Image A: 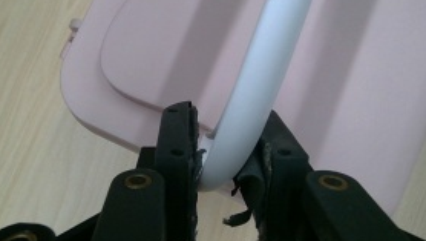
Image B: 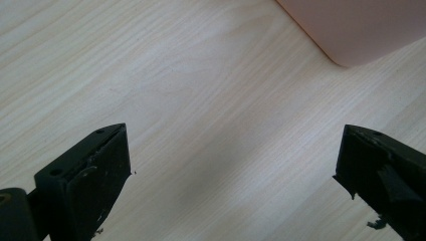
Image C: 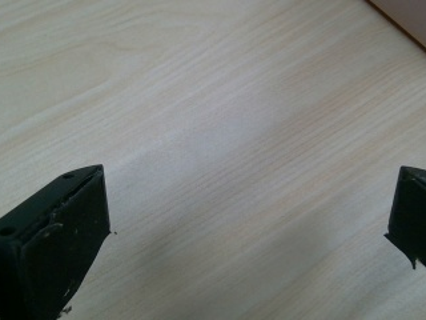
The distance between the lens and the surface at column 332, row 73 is 14.5 cm.
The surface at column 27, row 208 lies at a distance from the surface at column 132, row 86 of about 9.2 cm.
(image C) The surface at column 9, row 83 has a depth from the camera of 14.8 cm.
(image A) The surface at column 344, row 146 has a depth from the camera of 13.1 cm.
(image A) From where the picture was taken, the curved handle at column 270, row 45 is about 7.8 cm away.
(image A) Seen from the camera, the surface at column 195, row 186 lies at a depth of 8.5 cm.
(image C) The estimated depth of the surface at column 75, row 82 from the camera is 14.7 cm.
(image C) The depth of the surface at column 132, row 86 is 14.5 cm.
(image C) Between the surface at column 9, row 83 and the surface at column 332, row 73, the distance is 16.3 cm.
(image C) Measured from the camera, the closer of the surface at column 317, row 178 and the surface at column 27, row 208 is the surface at column 27, row 208.
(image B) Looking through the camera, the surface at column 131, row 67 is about 17.8 cm away.
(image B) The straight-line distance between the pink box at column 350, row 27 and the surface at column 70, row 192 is 17.3 cm.
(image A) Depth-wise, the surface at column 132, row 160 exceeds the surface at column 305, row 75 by 14.9 cm.
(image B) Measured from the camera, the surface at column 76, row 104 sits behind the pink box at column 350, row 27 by 3.2 cm.
